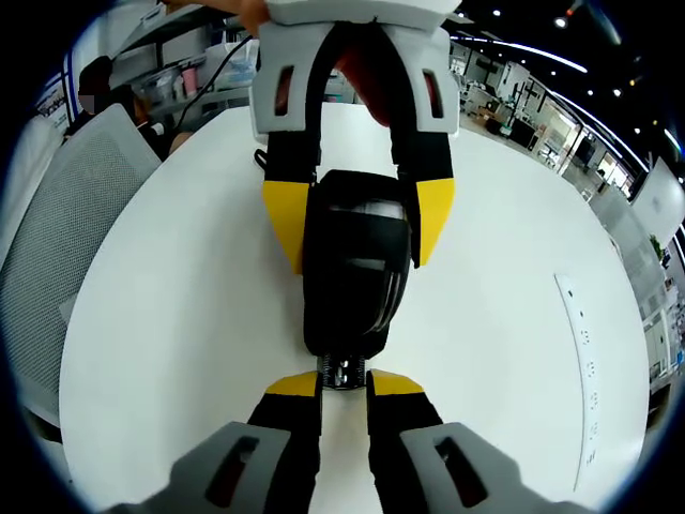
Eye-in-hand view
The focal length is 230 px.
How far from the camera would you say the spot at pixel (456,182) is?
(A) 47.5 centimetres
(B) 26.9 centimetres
B
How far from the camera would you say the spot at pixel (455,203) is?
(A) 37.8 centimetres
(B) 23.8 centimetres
B
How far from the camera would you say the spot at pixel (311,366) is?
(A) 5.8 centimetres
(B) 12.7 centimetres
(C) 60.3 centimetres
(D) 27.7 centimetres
B
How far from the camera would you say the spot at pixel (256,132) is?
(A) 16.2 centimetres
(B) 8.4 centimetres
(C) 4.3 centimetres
B
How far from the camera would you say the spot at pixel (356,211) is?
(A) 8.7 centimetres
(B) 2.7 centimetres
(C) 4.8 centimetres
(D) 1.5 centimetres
A
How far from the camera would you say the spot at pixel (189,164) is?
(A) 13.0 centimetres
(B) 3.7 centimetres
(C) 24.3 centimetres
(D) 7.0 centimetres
C
